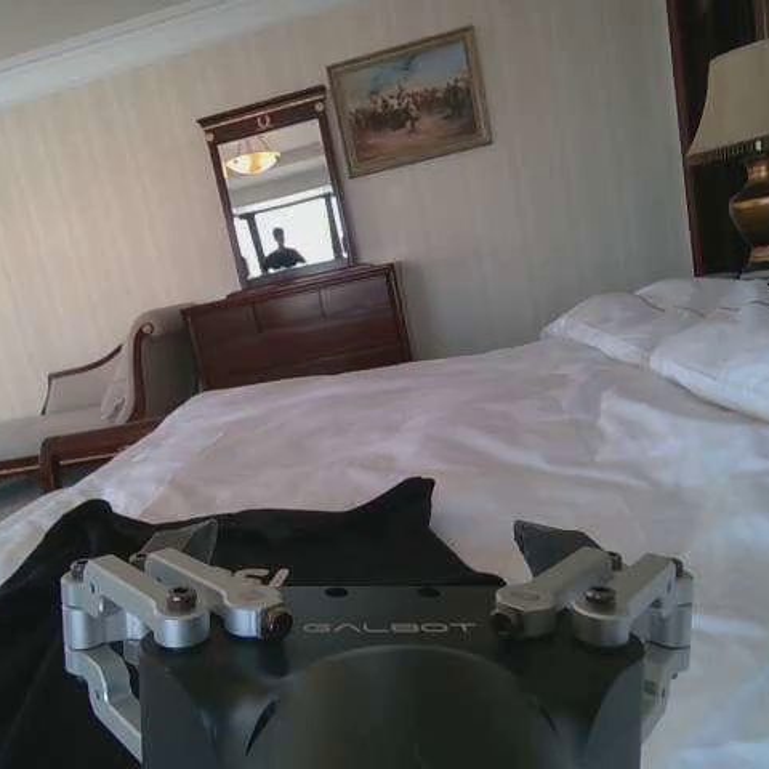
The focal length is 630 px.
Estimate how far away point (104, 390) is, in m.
3.871
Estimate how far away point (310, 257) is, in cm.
366.9
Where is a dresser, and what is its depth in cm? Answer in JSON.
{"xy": [335, 321], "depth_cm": 326.4}
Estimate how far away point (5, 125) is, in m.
3.790
